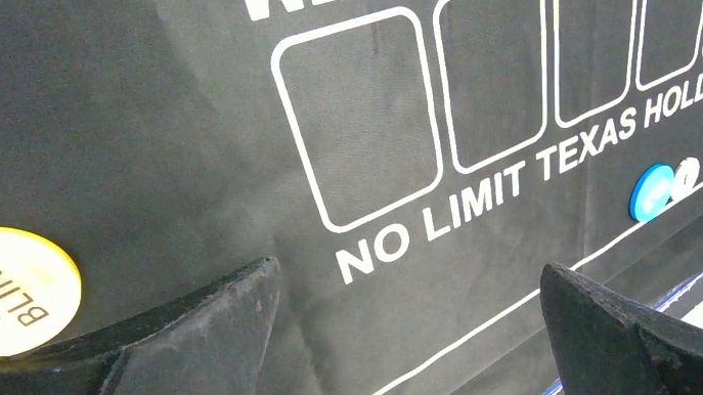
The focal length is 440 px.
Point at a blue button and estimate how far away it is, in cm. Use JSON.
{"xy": [653, 190], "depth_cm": 36.3}
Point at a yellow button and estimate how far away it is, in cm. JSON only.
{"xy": [35, 282], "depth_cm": 15.6}
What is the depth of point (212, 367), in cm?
10.2
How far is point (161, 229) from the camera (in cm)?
17.7
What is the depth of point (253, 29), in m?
0.167
